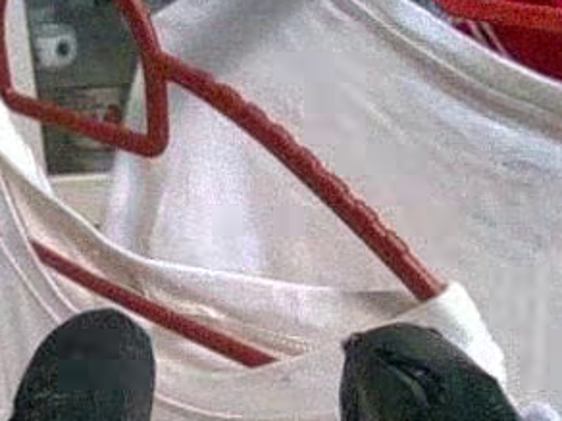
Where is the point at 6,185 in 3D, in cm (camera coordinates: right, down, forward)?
(-10.6, -1.0, 29.4)

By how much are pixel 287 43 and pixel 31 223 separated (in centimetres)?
12.0

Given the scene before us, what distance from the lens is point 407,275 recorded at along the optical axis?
0.693 ft

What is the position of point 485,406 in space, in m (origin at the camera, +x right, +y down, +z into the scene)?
(0.019, 0.018, 0.074)

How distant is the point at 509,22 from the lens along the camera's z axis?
11.23 inches

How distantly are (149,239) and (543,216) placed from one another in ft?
0.49

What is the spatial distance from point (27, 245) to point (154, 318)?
64 millimetres

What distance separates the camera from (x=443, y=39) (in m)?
0.28

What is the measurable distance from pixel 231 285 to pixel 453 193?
0.292 ft

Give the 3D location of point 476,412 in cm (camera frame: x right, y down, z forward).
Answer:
(1.8, 1.9, 7.3)

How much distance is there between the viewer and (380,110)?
0.29m

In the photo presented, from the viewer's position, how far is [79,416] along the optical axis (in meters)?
0.07

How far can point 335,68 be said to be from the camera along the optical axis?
30.2 centimetres

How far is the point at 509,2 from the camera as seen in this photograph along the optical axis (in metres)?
0.28

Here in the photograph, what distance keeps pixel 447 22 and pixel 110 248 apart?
0.481ft

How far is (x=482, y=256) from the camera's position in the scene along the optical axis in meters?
0.28

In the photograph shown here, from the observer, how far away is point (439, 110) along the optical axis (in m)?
0.29
